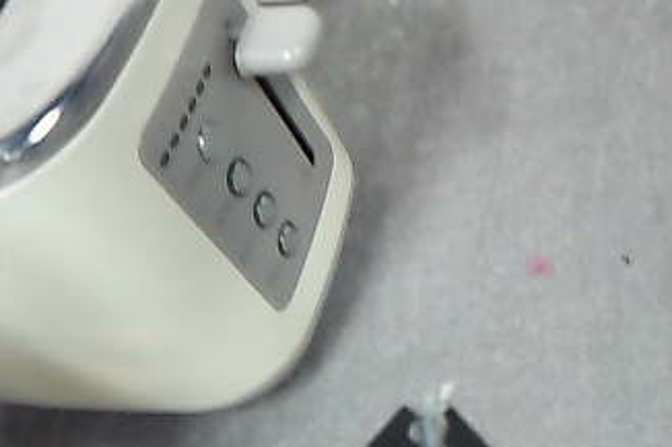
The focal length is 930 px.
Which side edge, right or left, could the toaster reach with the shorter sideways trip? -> left
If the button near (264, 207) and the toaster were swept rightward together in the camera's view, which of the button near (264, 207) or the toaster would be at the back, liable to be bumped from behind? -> the toaster
